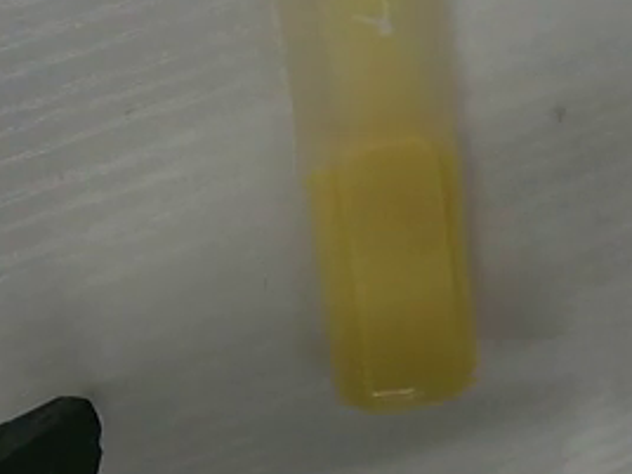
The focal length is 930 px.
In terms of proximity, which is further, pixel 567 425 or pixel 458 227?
pixel 567 425

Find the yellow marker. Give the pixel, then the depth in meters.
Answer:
[371, 90], 0.138 meters

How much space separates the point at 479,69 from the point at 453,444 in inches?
2.55

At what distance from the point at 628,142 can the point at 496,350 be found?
41 mm

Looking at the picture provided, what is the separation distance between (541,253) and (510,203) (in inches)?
0.41

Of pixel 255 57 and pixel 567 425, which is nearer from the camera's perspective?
pixel 255 57

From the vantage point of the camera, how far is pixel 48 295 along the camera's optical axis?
14.6cm

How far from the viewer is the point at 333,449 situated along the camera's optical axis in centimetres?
15.8

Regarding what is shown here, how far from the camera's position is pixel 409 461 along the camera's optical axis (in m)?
0.160

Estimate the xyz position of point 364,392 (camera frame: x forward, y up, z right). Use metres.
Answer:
(0.143, -0.024, 0.008)

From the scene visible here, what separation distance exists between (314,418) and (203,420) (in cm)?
1.9

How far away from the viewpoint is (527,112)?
147 mm

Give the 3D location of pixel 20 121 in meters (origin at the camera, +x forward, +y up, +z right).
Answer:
(0.139, 0.016, -0.043)

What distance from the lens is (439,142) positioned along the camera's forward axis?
142 millimetres

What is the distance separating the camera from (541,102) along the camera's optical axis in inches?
5.77

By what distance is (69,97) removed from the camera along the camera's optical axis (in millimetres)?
139

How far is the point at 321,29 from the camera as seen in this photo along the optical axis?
0.140m
